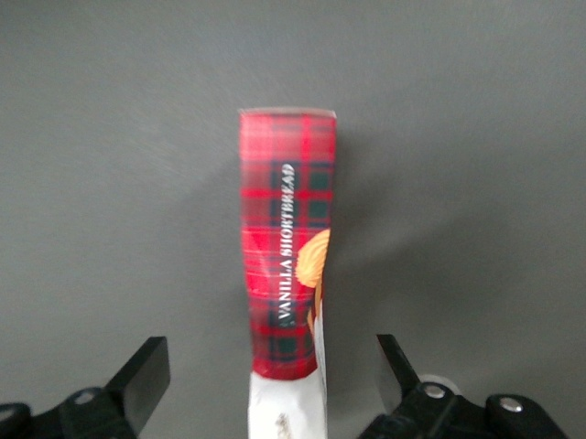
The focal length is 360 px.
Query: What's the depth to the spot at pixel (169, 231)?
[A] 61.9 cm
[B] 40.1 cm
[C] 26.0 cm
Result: C
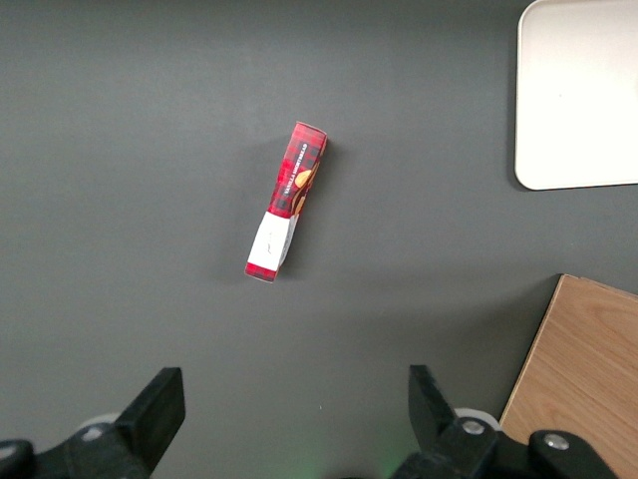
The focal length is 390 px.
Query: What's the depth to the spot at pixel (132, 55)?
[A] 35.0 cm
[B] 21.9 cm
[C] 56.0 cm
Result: C
